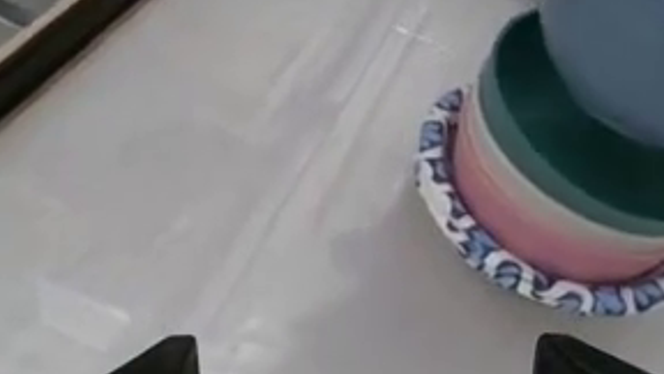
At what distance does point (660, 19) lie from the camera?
31.7cm

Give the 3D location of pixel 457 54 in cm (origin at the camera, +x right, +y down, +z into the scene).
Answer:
(10.5, -11.1, 64.6)

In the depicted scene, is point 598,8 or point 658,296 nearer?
point 598,8

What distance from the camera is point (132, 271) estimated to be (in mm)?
427

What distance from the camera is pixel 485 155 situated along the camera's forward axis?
0.415 meters

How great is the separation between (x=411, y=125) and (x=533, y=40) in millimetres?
147

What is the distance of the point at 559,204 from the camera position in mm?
387

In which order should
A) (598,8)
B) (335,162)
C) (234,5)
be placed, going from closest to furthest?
(598,8) < (335,162) < (234,5)

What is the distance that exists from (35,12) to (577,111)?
1783 millimetres

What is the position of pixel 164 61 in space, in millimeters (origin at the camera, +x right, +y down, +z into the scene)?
(-125, -93, 559)

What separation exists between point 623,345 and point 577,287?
0.263ft

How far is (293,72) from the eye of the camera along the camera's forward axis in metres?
0.581

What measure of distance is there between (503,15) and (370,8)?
0.429ft

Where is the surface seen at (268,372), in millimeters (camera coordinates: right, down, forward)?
(-35, 102, 401)

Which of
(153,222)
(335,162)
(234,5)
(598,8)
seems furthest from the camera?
(234,5)

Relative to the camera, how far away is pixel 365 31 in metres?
0.640

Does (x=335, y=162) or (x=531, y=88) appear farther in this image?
(x=335, y=162)

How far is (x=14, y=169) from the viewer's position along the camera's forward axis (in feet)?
1.501

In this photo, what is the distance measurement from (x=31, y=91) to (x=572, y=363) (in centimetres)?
48.0

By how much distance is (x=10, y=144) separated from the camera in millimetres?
471

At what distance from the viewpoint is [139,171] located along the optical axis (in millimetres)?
479

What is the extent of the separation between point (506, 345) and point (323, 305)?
0.372 ft
